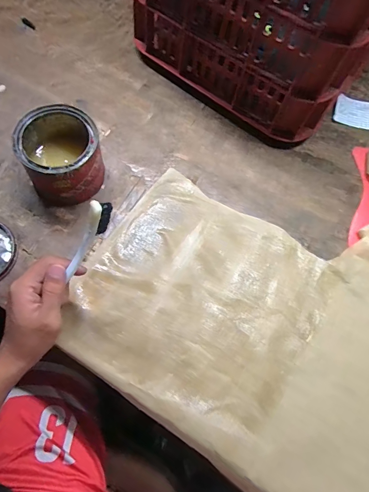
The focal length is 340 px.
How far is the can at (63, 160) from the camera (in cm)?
47.4
